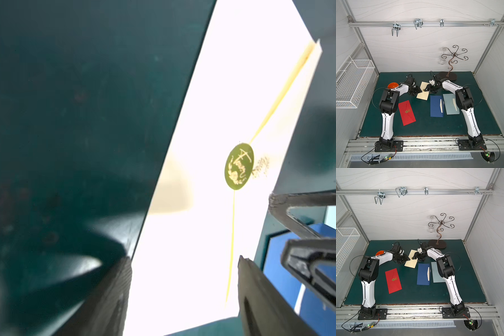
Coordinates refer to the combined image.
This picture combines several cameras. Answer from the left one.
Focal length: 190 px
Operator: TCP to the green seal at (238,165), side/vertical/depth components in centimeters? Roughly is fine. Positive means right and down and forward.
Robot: [4, -3, 5]
